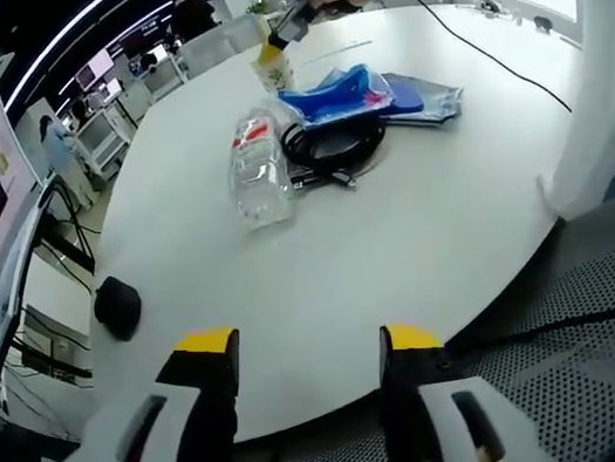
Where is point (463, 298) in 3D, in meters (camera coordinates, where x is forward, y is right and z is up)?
(0.143, 0.108, -0.048)

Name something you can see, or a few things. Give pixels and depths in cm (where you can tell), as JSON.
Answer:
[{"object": "coiled black cable", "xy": [334, 143]}, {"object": "round white table", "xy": [417, 245], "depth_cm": 17.6}, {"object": "blue tissue pack", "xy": [336, 95], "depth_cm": 26.5}, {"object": "clear plastic water bottle", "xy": [255, 167]}]

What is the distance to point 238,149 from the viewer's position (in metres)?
0.227

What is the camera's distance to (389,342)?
91mm

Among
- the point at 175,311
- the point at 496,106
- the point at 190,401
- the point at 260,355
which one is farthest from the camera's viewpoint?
the point at 496,106

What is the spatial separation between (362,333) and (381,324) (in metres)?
0.014

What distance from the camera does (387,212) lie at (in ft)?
0.659

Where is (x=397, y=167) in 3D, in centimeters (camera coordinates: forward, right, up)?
(22.6, 8.9, 6.2)

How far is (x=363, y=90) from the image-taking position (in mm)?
276

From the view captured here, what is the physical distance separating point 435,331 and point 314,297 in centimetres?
9.1

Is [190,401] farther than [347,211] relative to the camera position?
No

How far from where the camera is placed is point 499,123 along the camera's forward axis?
0.714 ft

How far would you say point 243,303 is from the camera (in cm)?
19.3

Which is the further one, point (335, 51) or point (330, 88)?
point (335, 51)

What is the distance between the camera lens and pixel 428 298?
152 millimetres

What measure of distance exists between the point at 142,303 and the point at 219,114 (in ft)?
1.267

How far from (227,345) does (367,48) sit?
632 mm

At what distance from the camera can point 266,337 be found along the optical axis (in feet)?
0.562
